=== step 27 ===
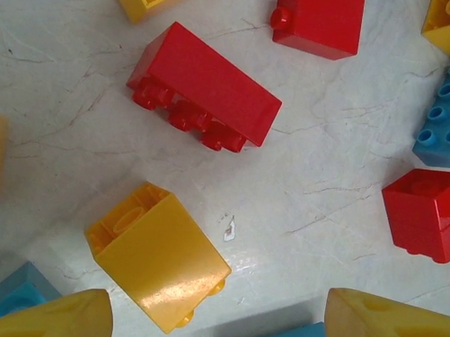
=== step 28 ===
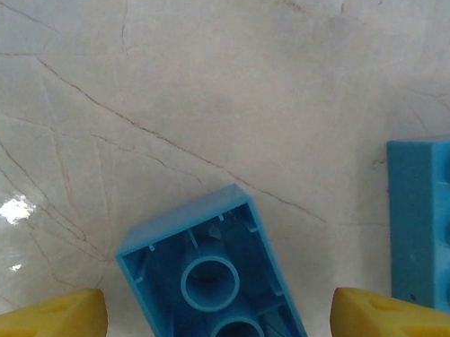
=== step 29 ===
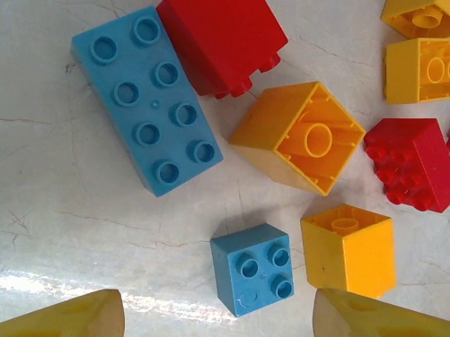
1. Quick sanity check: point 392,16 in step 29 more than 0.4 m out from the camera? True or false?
false
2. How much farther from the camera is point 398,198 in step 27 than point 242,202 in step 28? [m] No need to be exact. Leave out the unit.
0.12
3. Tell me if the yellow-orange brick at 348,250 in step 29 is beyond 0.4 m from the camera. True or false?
false
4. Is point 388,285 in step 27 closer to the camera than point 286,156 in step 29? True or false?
false
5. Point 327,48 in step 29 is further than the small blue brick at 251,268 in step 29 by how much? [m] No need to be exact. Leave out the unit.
0.03
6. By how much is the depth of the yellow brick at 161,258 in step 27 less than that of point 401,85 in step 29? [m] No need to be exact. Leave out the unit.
0.07
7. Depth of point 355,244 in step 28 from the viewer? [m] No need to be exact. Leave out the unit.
0.11
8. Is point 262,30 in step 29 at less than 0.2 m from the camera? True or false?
true
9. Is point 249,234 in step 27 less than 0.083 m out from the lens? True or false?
false
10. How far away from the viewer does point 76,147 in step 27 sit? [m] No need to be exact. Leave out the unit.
0.13
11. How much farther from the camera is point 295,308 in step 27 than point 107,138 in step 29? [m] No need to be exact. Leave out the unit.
0.04
